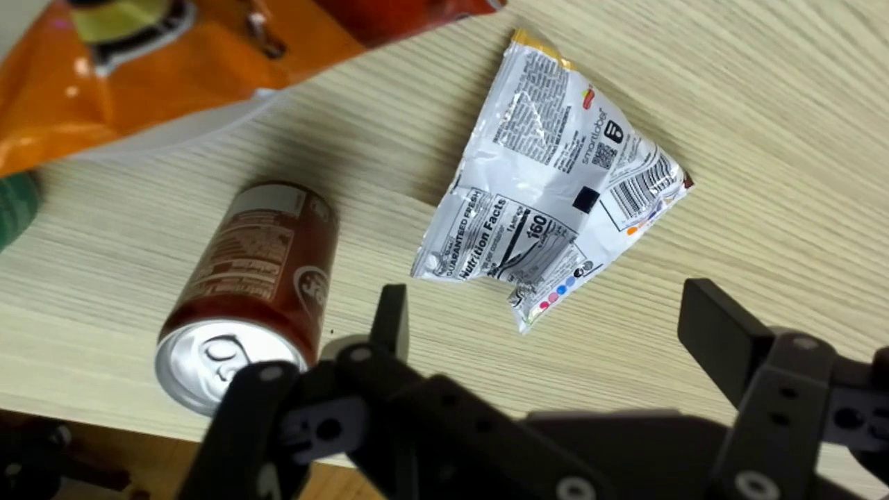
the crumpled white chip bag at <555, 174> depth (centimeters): 24
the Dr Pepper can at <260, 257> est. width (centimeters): 6
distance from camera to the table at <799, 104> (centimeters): 26
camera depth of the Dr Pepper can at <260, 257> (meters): 0.20
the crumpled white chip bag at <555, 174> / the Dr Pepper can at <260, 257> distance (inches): 5
